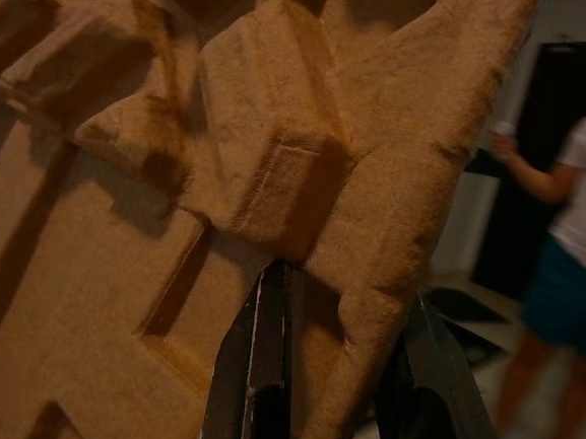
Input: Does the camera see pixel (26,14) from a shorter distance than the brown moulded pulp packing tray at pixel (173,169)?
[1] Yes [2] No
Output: [2]
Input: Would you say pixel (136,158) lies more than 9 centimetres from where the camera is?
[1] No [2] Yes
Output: [2]
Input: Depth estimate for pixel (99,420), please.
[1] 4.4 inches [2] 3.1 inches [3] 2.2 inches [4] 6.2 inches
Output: [1]
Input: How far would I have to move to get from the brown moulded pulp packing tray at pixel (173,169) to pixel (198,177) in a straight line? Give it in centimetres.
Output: 0.8 centimetres
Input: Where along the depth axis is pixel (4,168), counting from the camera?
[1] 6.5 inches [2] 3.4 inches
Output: [1]
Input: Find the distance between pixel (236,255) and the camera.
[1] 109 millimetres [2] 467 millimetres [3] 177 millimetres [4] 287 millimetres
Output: [1]
